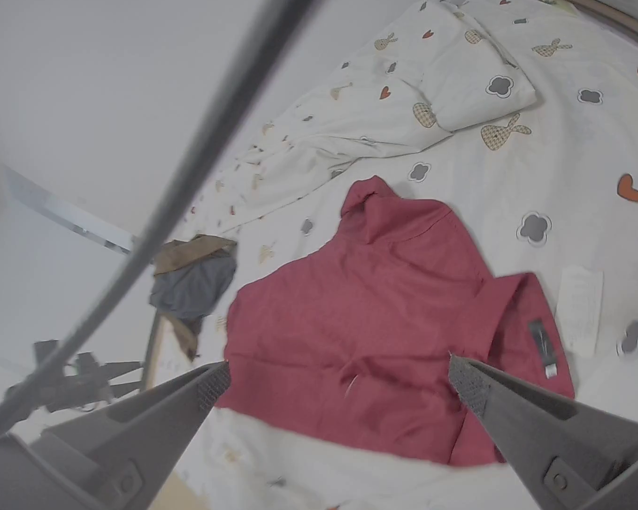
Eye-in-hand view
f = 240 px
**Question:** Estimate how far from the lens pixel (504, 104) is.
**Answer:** About 275 millimeters from the camera.

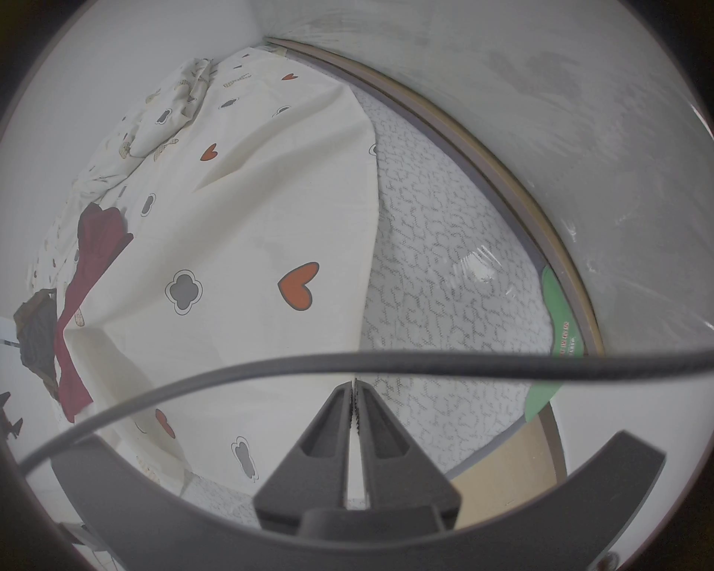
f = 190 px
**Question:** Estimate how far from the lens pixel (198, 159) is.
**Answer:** About 234 millimeters from the camera.

